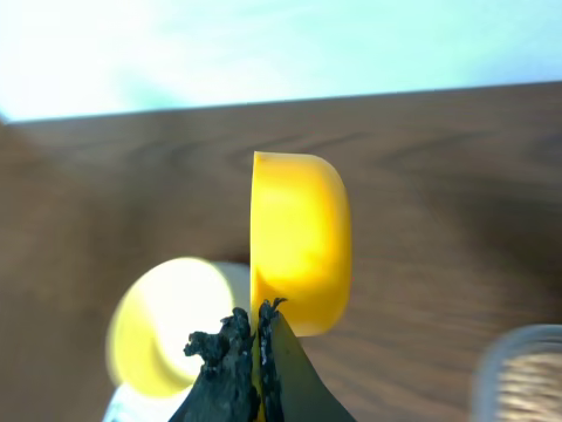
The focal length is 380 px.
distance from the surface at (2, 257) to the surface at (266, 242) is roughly 26.2 in
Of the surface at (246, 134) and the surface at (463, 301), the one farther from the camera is the surface at (246, 134).
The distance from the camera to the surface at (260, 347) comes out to 3.1 in.
